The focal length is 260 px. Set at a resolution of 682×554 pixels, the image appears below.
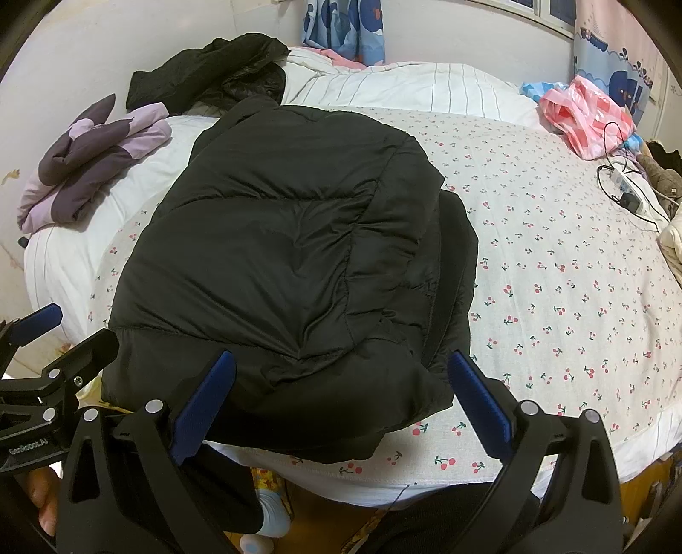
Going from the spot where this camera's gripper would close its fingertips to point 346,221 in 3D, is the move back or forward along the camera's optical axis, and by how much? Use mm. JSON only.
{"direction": "forward", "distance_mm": 33}

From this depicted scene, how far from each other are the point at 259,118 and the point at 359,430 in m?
0.27

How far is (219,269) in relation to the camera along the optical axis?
0.14 meters

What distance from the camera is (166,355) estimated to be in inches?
4.64

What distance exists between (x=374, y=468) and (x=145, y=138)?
0.64 meters

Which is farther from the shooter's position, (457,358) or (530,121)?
(530,121)

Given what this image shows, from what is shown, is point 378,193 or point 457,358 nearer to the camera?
point 457,358

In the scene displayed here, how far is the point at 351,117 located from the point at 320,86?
685 millimetres

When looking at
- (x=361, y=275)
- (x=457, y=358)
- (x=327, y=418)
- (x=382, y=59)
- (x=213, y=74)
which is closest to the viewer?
(x=457, y=358)

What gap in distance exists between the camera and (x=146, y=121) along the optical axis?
1.174ft

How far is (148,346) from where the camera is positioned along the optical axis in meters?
0.12

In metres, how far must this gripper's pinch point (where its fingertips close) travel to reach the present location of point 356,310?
0.03

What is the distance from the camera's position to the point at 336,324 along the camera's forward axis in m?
0.14

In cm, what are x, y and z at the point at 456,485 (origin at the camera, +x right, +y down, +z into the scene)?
(10.0, 17.8, 15.2)

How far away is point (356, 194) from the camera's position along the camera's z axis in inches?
6.53

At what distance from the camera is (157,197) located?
1.279 feet

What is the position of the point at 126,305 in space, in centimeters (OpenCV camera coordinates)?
(-14.2, 2.0, 13.2)

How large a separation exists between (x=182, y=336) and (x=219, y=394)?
0.06 metres

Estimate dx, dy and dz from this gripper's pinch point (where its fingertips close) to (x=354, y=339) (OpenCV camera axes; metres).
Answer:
(0.007, -0.003, 0.010)

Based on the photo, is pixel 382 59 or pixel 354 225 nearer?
pixel 354 225

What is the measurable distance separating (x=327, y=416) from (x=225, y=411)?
53 mm

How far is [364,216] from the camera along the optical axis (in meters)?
0.17

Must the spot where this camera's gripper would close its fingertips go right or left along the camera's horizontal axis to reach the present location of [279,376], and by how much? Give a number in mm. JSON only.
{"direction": "left", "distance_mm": 31}

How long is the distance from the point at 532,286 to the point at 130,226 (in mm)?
608

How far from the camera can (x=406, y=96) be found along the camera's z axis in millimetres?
614

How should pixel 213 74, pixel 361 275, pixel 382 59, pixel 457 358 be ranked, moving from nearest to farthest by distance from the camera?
pixel 457 358
pixel 361 275
pixel 213 74
pixel 382 59

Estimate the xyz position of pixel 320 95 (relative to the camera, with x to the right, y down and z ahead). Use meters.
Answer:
(-0.056, -0.552, 0.666)
